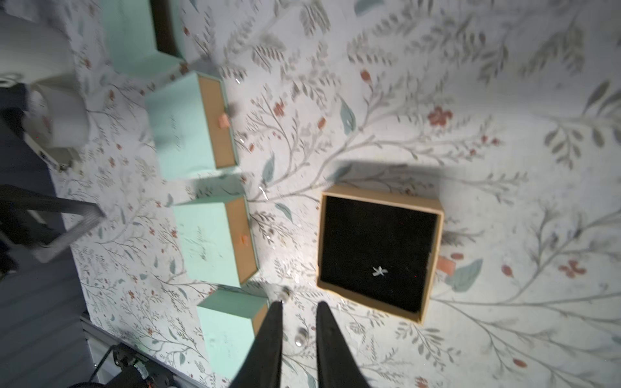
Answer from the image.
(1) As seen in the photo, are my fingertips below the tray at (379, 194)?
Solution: yes
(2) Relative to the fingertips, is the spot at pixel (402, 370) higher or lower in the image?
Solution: lower
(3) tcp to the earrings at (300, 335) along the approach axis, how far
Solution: 9.8 centimetres
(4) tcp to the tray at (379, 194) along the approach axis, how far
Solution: 10.0 centimetres
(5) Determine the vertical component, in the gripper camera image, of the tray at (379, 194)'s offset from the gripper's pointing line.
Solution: up by 0.4 centimetres
